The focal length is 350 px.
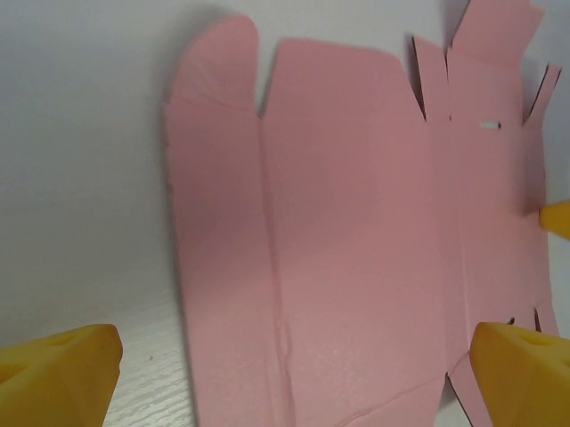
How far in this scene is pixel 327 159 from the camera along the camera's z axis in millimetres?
160

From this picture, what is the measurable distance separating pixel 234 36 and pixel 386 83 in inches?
3.46

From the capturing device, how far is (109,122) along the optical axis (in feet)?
0.359

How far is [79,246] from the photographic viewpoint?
105mm

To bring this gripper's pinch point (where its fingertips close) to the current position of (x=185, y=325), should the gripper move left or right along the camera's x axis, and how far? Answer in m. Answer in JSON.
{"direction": "left", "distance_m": 0.036}

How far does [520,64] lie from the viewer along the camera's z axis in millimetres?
270

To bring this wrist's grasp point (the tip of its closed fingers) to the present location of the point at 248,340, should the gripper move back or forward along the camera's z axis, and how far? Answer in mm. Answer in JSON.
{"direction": "forward", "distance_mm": 43}

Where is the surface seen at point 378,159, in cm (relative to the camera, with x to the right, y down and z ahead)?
(5.0, -2.8, 18.0)

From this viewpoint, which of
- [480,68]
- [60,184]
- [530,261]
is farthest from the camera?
[530,261]

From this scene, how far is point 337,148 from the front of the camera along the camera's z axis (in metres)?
0.164

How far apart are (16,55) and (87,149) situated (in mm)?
30

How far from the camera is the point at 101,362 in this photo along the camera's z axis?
0.086 m

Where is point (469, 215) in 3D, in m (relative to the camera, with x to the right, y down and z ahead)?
(0.123, 0.001, 0.227)

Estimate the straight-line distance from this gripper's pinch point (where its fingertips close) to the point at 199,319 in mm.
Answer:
46

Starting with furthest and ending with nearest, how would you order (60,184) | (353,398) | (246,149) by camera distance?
(353,398)
(246,149)
(60,184)

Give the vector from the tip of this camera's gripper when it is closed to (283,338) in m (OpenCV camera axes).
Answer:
(-0.001, 0.018, 0.053)

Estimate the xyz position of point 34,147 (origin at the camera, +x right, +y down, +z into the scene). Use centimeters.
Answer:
(-7.1, -1.9, 9.9)

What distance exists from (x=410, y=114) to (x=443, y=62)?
5.0 cm

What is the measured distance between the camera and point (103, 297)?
0.356ft

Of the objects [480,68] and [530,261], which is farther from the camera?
[530,261]

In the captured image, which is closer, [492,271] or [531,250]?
[492,271]

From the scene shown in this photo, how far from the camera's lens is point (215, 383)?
0.129m

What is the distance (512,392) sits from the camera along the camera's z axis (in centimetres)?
7.7

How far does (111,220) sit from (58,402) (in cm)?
5.4

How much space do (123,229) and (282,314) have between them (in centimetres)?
7.2

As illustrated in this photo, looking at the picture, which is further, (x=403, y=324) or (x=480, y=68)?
(x=480, y=68)
